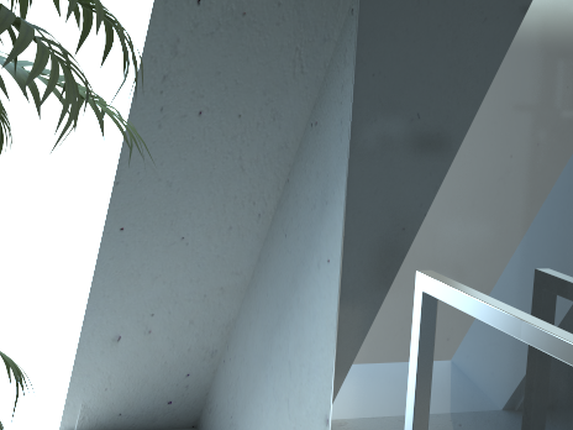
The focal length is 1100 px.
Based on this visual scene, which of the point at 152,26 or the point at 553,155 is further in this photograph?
the point at 152,26

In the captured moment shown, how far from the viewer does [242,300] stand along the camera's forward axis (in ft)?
10.1

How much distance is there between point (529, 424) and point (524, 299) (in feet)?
0.64

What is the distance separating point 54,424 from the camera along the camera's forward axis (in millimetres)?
3386

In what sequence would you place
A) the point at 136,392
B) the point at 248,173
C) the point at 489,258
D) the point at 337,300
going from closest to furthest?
the point at 489,258
the point at 337,300
the point at 248,173
the point at 136,392

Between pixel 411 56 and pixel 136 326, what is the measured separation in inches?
50.7

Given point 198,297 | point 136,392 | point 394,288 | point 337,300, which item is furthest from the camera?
point 136,392

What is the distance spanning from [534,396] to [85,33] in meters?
0.93

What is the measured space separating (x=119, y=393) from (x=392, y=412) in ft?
4.16

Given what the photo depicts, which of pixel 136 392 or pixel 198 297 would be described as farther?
pixel 136 392

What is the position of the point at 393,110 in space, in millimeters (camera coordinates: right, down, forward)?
(213, -209, 2199)

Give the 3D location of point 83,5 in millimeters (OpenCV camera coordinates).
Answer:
(-232, -239, 1228)

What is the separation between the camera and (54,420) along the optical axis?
11.1ft

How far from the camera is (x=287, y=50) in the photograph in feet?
8.00

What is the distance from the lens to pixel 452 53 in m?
1.98

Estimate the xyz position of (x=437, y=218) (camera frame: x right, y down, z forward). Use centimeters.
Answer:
(28, 0, 203)

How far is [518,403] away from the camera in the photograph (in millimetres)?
1793

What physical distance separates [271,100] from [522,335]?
114cm

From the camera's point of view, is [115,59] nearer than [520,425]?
No

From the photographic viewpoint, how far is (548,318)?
5.62 ft

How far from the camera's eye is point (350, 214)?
2.39 m

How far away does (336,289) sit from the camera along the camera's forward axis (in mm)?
2465

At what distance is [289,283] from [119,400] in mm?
843
